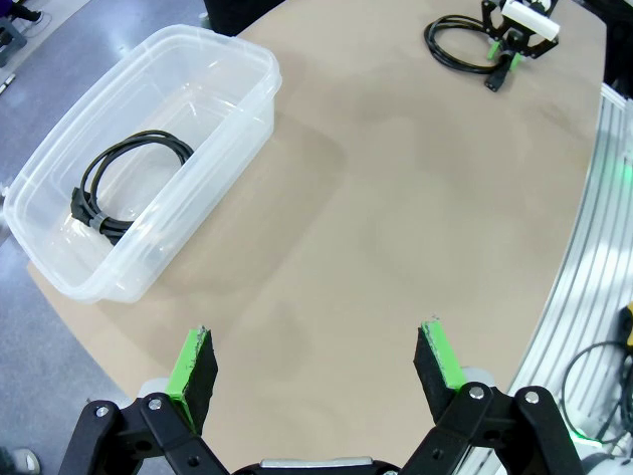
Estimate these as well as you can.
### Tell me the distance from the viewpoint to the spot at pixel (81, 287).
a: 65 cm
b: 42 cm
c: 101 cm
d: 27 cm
d

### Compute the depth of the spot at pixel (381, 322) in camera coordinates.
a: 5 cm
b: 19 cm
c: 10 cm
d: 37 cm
d

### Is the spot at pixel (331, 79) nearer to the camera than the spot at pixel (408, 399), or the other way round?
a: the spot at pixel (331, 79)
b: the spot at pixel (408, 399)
b

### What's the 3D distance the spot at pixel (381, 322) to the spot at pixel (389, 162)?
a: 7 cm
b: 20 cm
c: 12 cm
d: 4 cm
b

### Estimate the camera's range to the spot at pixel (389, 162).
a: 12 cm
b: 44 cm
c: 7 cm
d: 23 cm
b

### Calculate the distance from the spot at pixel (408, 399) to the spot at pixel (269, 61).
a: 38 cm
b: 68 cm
a

